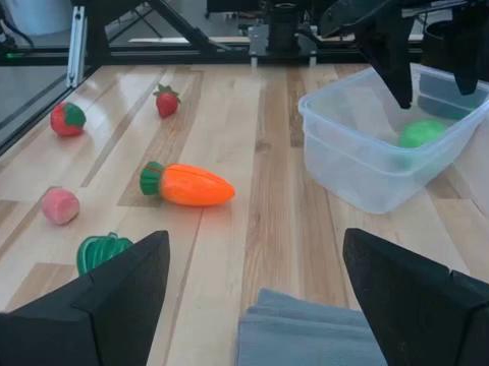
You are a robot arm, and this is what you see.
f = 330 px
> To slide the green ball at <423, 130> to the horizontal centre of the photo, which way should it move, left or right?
left
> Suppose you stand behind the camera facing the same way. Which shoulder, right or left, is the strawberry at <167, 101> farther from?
right
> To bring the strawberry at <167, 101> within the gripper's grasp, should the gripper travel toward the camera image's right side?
no
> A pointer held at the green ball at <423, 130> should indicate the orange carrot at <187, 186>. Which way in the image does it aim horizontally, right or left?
left
